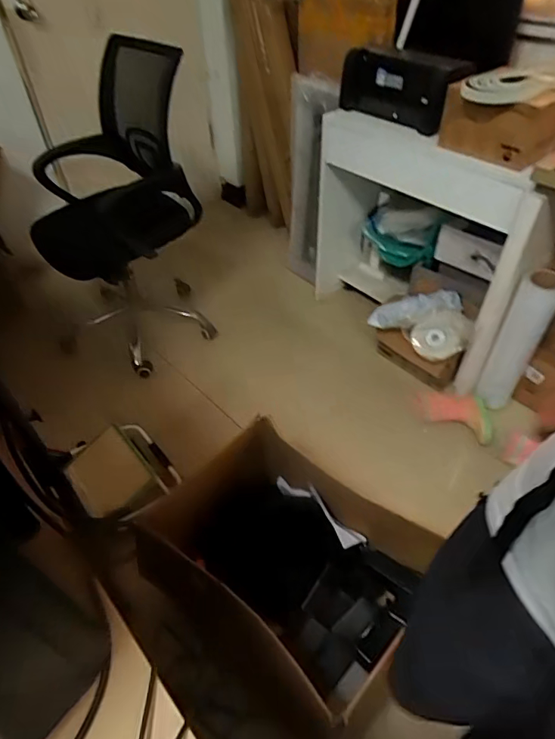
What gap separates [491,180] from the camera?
1.333 meters

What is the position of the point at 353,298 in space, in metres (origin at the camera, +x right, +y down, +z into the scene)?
(0.361, -0.336, 2.244)

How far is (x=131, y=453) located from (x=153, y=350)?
21.87 inches

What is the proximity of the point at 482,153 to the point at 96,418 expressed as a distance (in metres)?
1.508

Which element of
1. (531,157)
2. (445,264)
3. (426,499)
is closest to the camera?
(531,157)

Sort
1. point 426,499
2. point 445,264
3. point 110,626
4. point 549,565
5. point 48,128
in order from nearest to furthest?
point 549,565 → point 110,626 → point 426,499 → point 445,264 → point 48,128

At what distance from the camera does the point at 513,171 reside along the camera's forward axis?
1312 mm

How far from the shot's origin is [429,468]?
156.1cm

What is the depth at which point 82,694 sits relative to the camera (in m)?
0.448

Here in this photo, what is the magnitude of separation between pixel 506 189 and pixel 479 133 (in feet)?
0.553

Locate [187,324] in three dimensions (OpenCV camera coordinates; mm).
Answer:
(-388, -195, 2044)

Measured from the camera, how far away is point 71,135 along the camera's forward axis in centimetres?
201.7

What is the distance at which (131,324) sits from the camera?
1928 mm

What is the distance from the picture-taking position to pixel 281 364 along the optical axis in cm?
212.9

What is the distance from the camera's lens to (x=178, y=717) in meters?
0.435

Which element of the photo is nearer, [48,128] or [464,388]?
[464,388]

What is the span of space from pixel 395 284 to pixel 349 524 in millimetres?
1270

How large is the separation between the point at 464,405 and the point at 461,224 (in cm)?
62.1

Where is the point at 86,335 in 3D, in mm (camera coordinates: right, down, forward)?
(-718, -129, 1776)

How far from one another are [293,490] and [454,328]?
78.6 centimetres

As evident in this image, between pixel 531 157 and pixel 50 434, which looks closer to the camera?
pixel 531 157

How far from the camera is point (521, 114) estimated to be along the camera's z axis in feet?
3.983
